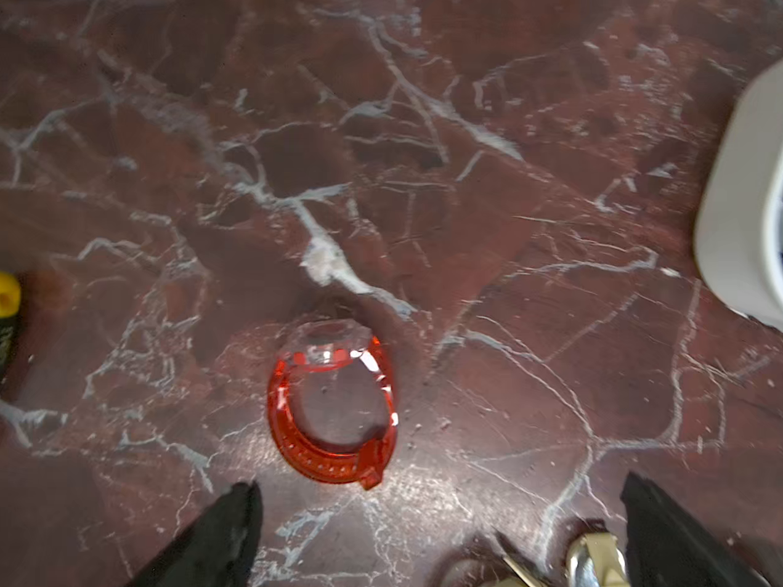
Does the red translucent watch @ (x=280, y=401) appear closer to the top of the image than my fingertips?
yes
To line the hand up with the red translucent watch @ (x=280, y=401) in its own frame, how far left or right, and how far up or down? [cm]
8.0 cm to the left; 6.3 cm down
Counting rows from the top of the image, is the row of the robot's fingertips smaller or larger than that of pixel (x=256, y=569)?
smaller
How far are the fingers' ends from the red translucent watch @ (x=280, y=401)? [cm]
13.9 cm
